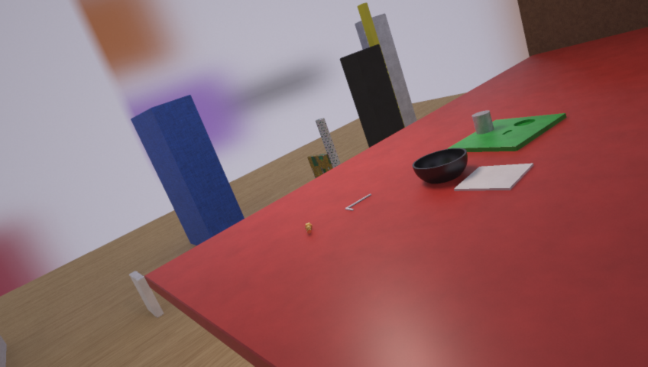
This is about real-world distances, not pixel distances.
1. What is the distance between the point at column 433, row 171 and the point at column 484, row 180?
About 0.086 metres.
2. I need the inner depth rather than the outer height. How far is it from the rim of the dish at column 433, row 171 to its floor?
About 0.032 metres.
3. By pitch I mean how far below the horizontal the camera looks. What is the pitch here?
About 15°.
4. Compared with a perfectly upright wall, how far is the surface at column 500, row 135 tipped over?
About 89°.
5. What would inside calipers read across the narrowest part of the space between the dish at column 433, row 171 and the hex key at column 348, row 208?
About 0.096 metres.
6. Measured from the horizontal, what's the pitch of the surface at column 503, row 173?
About 0°.
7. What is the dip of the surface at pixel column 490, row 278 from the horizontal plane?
About 0°.
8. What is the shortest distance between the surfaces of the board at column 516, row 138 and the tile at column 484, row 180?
About 0.075 metres.
